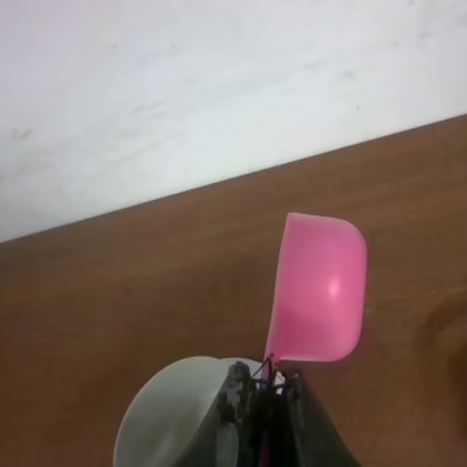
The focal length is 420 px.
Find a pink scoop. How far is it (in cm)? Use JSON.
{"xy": [321, 273], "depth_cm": 10.1}
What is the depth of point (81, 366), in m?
0.512
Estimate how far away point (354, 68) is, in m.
0.482
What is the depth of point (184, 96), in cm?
52.9
